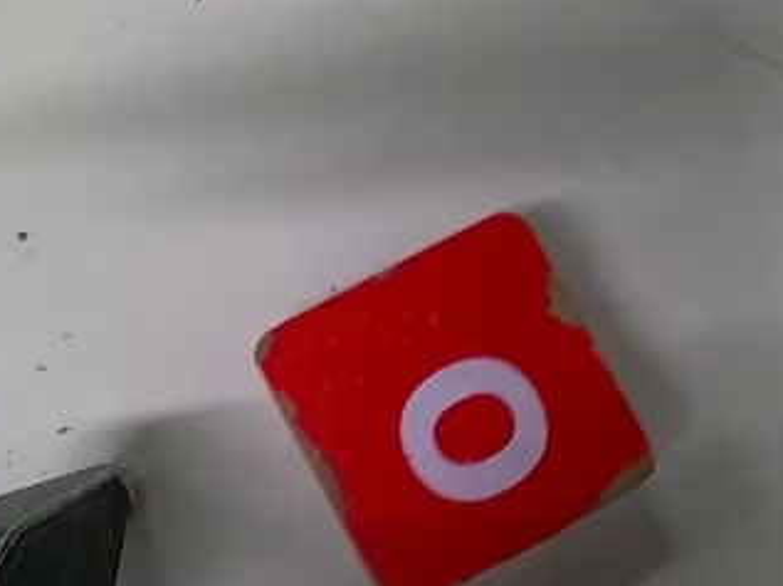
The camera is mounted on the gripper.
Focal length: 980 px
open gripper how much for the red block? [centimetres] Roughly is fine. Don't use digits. Three centimetres.
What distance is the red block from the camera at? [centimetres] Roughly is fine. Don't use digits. Ten centimetres.
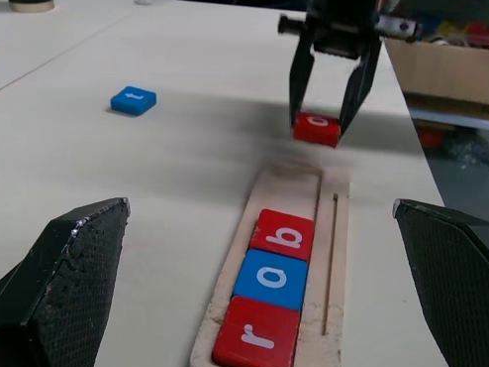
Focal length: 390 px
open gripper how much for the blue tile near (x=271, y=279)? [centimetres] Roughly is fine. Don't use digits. Three centimetres.
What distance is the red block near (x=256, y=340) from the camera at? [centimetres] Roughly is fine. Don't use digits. Sixteen centimetres.
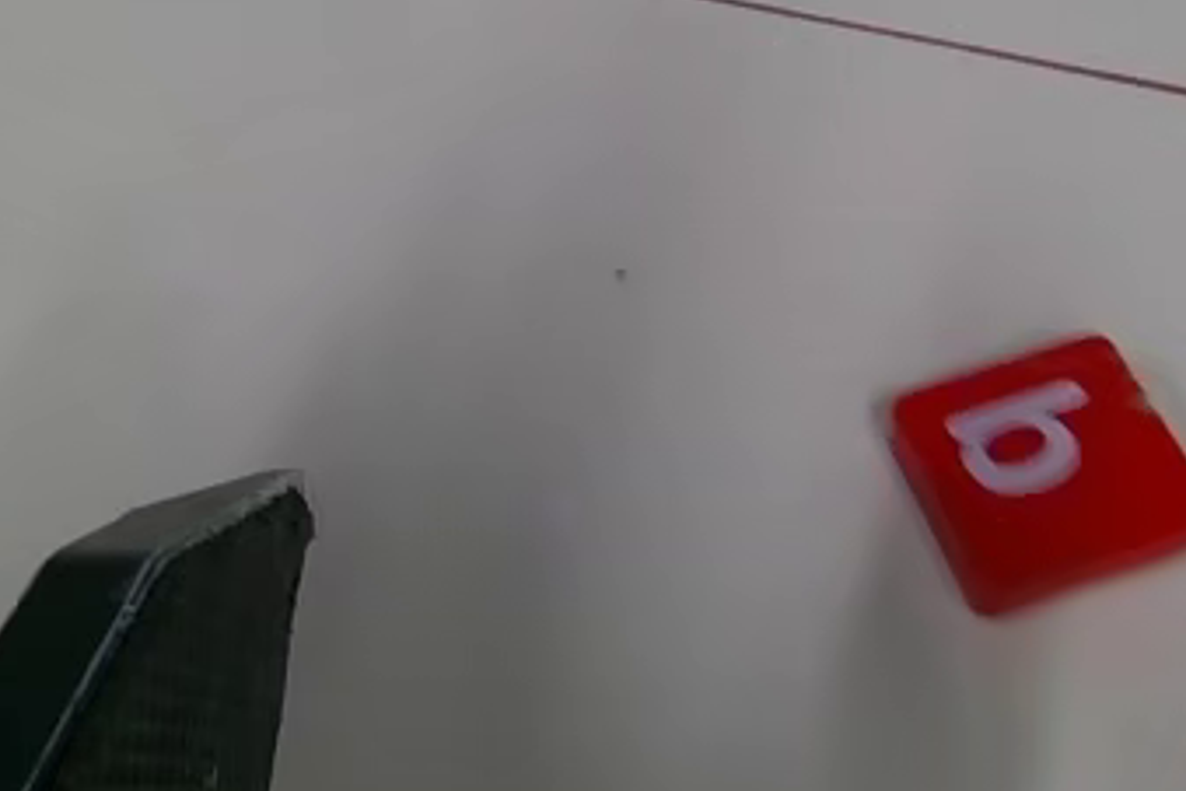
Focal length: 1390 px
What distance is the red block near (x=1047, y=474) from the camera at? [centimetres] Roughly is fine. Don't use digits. Seventeen centimetres.
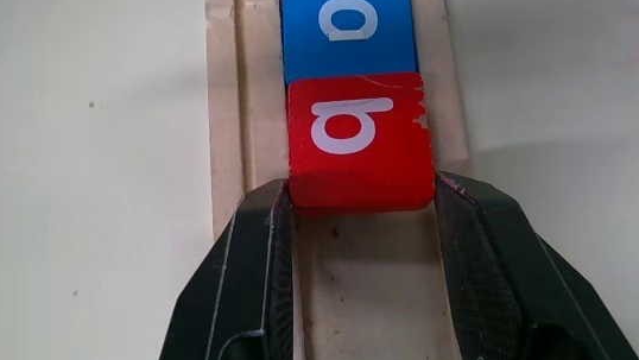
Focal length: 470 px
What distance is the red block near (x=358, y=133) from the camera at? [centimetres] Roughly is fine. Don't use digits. Ten centimetres.
